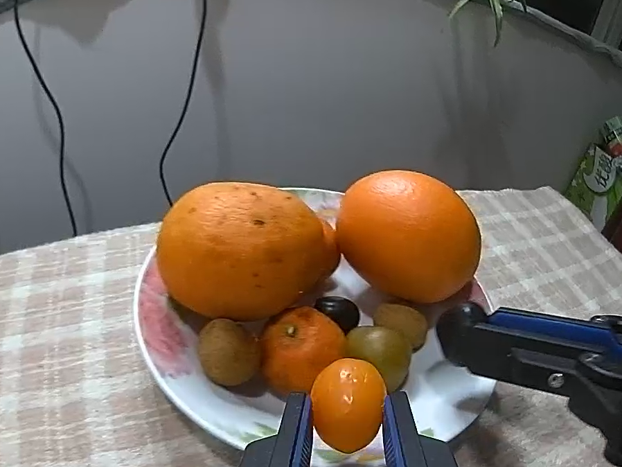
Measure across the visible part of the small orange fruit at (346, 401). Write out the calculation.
True size: about 2.9 cm
Edge pixels: (339, 452), (353, 358)
Size in pixels = sqrt((353 - 339)^2 + (452 - 358)^2) = 95 px
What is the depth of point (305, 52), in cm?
38.7
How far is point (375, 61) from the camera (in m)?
0.426
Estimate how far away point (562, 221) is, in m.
0.383
